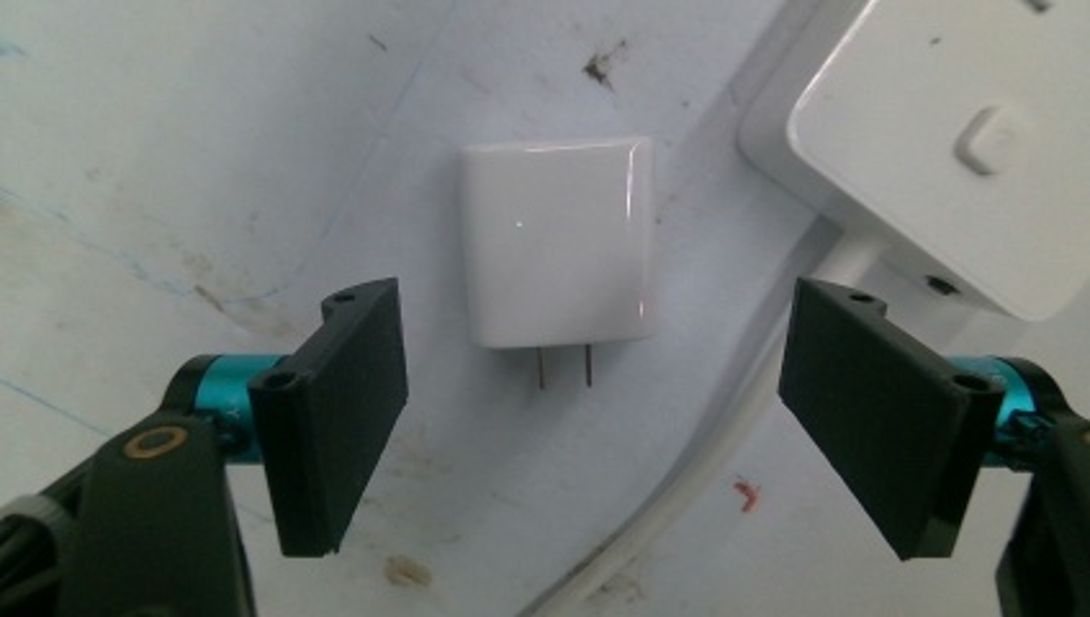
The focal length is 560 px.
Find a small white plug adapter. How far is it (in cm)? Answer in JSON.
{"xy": [559, 240], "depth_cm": 14.3}
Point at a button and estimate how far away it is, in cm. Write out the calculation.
Location: (991, 140)
Endpoints: (971, 169), (1016, 116)
Apparent size = sqrt((1016 - 971)^2 + (169 - 116)^2) = 70 px
True size: about 1.4 cm
Depth = focal length * true size / apparent size = 560 * 1.4 / 70 = 11.2 cm
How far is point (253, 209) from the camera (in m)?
0.154
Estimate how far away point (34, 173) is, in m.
0.151
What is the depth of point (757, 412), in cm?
17.0
